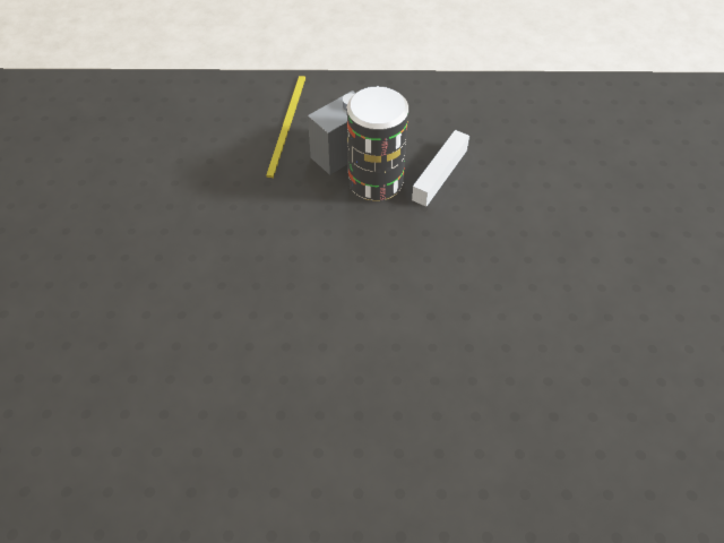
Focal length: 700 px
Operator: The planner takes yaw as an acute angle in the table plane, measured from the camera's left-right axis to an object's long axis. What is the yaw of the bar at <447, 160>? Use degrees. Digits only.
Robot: 59
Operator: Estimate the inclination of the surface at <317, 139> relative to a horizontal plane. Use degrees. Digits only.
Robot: 90
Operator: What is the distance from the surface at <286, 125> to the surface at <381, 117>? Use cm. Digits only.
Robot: 20.3
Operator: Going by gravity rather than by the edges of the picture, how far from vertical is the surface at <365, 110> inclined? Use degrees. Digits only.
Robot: 90
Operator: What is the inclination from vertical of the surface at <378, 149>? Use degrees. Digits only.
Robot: 0
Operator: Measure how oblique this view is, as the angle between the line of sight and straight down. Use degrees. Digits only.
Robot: 36
